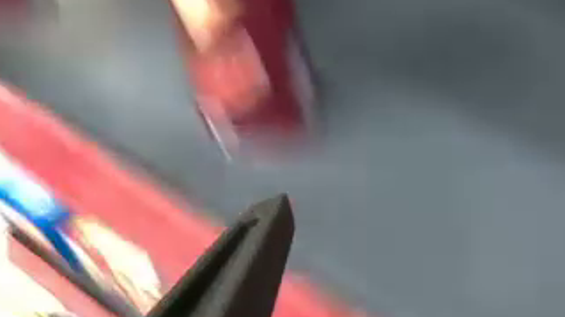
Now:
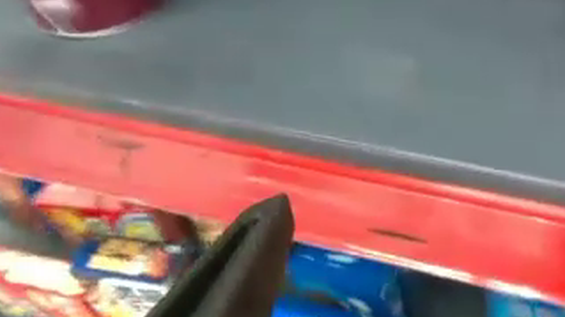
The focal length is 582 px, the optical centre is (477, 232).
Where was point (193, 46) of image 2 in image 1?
[341, 193]
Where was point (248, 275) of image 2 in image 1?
on the gripper
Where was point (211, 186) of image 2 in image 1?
out of view
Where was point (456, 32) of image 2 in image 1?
out of view
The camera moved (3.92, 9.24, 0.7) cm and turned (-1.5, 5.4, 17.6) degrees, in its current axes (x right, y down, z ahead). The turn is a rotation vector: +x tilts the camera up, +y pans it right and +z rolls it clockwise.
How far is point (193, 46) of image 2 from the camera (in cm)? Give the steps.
Same point in image 1: (341, 193)
Lens distortion: small
Without the rotation = (341, 193) rotated by (1.5, -5.4, -17.6) degrees = (274, 229)
Disparity in y = 229 − 46 = 183 px
Pixels from centre = 229 − 232 = -3 px
Depth = (focal length × move down − pixels from centre × move ahead) / disparity = (582 × 9.24 − (-3) × 0.7) / 183 = (5377.68 − (-2.1)) / 183 = 5379.78 / 183 = 29.4 cm
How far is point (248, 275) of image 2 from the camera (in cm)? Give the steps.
Same point in image 1: it moves with the camera, so can't triangulate
Depth by eye ≈ 9.9 cm
